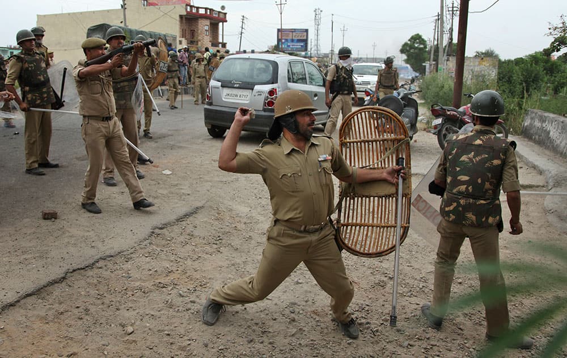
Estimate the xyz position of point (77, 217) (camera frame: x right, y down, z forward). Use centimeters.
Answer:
(-205, 38, 497)

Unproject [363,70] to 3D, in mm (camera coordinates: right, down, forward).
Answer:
(3400, -4602, 21172)

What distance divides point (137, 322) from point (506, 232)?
13.1 ft

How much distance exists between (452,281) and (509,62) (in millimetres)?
16901

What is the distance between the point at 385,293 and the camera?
13.1 ft

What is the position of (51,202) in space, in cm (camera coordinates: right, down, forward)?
(-249, 25, 538)

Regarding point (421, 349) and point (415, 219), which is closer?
point (421, 349)

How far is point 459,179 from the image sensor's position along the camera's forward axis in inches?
125

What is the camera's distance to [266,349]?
316 cm

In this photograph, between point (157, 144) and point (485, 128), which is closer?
point (485, 128)

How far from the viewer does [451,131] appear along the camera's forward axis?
9.35 m

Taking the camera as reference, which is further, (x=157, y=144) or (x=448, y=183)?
(x=157, y=144)

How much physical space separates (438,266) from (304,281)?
122cm

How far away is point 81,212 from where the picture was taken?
5.12 m

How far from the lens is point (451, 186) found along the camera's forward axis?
3248 millimetres

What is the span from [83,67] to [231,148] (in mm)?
2944

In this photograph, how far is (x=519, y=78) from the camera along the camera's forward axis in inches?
527

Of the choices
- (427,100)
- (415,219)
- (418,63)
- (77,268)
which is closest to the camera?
(77,268)

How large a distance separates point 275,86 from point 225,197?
3.58 metres

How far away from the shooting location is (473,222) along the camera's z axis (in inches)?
123

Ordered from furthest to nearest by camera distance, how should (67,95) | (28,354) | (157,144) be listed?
(157,144)
(67,95)
(28,354)

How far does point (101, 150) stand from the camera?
5.05 meters

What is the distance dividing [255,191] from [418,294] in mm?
2970
